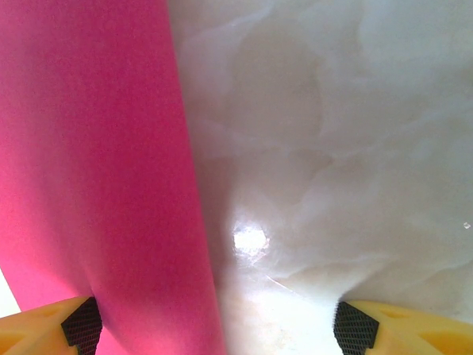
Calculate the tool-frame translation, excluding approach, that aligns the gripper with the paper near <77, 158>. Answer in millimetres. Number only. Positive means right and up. (-37, 46)
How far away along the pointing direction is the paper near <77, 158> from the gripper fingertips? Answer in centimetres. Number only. 0.7
